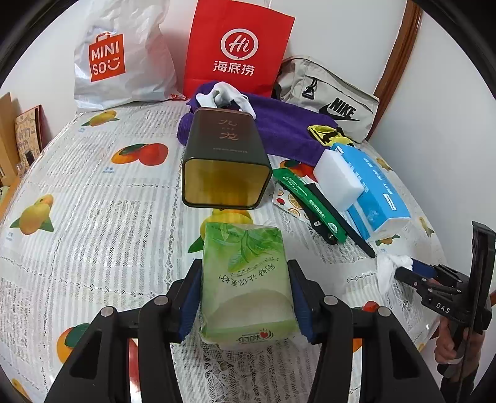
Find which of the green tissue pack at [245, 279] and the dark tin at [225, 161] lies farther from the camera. dark tin
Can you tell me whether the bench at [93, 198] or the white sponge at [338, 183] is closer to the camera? bench
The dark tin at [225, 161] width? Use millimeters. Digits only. 76
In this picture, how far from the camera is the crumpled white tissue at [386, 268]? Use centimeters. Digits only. 20.1
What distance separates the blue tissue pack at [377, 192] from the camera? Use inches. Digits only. 8.1
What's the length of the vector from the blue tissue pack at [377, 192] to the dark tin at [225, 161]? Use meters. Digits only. 0.199
